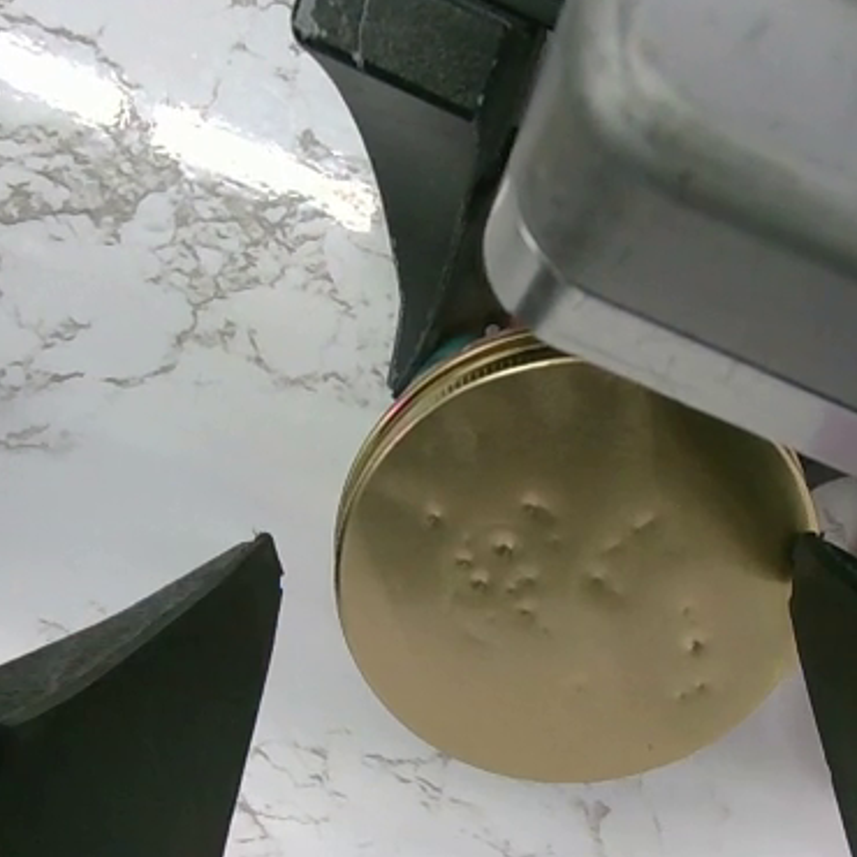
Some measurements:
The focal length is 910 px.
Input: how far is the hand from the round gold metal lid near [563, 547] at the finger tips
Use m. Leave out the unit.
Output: 0.007
